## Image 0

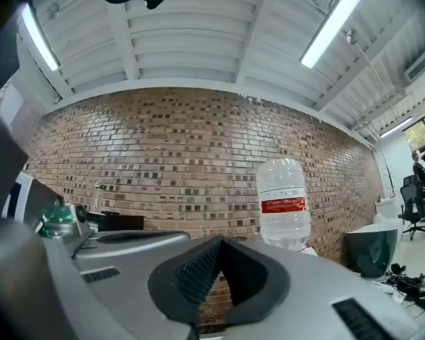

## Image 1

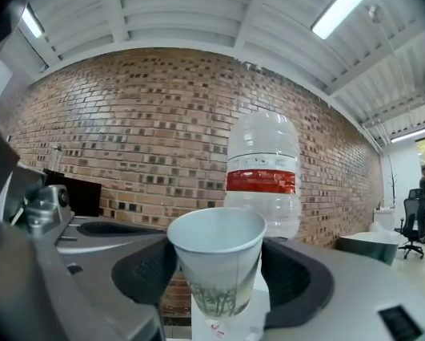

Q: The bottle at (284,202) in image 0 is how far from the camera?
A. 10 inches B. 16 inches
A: B.
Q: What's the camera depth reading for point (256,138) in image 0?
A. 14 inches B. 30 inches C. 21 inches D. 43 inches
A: D.
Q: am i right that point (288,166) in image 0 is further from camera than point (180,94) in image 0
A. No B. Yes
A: A.
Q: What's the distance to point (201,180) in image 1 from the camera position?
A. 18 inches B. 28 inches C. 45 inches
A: B.
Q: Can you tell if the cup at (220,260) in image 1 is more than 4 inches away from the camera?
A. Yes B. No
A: B.
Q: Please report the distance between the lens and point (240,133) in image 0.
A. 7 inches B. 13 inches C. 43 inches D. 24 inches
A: C.
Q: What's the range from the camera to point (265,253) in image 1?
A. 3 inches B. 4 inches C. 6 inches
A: A.
